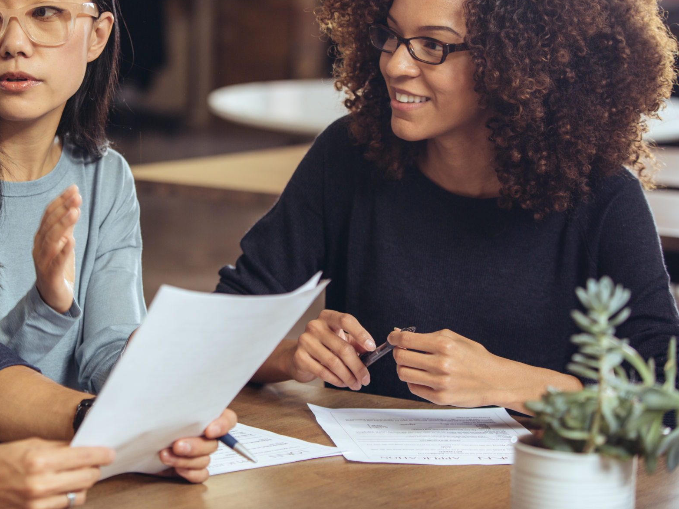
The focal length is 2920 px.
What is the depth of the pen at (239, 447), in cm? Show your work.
Opposite edges: (222, 435), (256, 462)
True size across the view ≈ 3.8 cm
Apparent size = √((256 − 222)² + (462 − 435)²) = 43 px
Depth = focal length × true size / apparent size = 2920 × 3.8 / 43 = 258.0 cm
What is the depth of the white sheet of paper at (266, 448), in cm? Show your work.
Opposite edges: (207, 469), (339, 448)
True size across the view ≈ 11.7 cm
Apparent size = √((339 − 207)² + (469 − 448)²) = 134 px
Depth = focal length × true size / apparent size = 2920 × 11.7 / 134 = 255.0 cm
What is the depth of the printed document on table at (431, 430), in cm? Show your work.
Opposite edges: (321, 427), (528, 432)
True size across the view ≈ 18.5 cm
Apparent size = √((528 − 321)² + (432 − 427)²) = 207 px
Depth = focal length × true size / apparent size = 2920 × 18.5 / 207 = 261.0 cm
